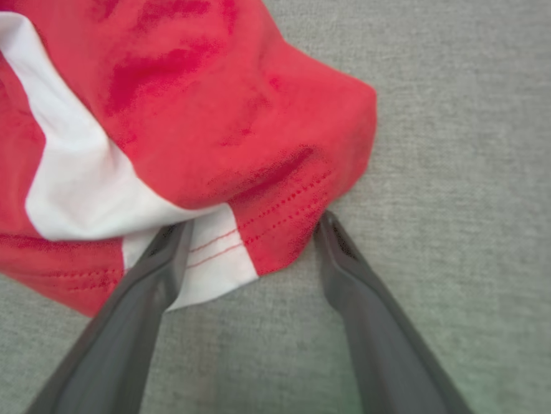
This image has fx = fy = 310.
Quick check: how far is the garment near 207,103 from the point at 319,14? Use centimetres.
8.1 centimetres
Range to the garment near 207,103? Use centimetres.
9.0 centimetres
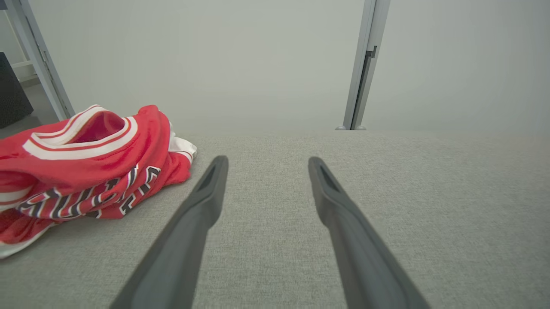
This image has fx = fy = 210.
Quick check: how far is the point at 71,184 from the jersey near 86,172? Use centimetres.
1.9 centimetres
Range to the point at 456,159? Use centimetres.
33.2 centimetres
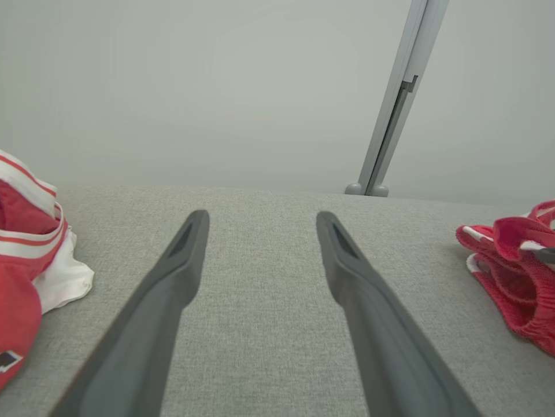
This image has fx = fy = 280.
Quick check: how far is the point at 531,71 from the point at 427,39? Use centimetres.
24.8 centimetres
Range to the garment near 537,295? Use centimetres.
21.0 centimetres
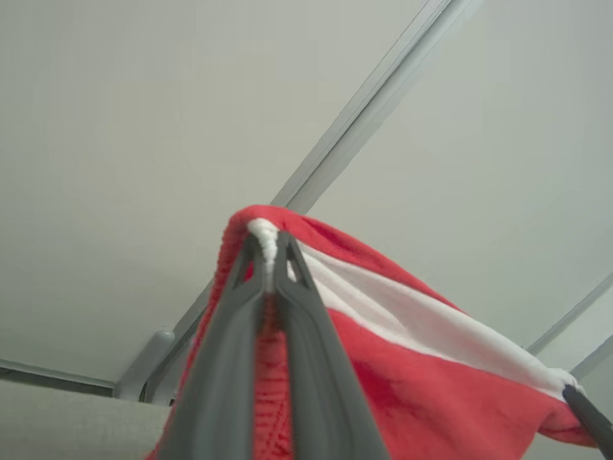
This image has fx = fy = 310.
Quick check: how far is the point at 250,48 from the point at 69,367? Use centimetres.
59.1 centimetres
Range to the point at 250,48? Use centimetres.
38.9 centimetres
